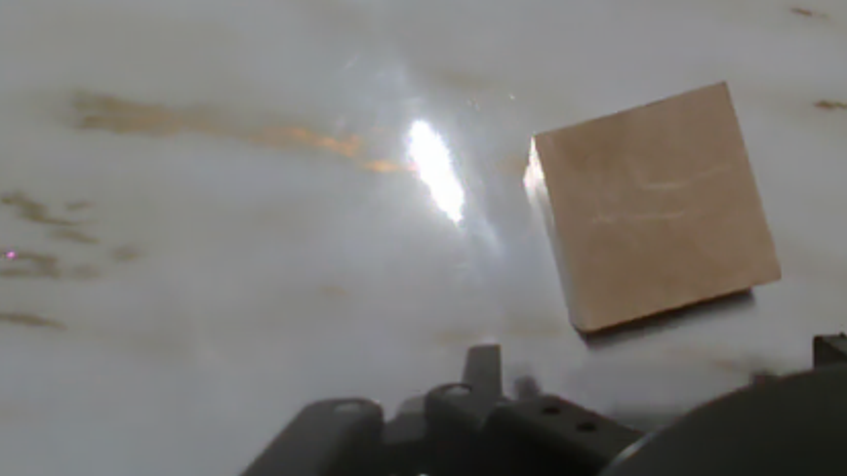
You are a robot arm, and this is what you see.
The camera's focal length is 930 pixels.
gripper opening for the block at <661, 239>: 5.9 cm
